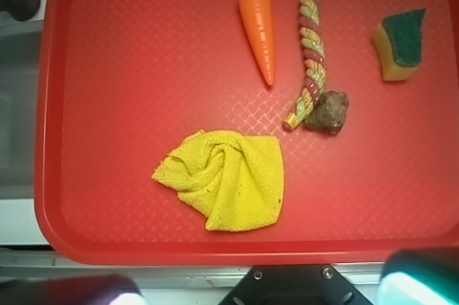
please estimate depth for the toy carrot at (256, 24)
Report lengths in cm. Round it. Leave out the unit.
27
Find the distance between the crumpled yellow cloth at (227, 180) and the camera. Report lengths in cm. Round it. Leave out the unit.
26
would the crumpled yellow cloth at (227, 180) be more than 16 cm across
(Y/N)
N
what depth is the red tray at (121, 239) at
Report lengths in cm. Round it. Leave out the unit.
28
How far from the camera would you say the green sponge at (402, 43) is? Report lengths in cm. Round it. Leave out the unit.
26
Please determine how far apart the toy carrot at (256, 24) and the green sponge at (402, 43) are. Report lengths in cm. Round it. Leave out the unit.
13
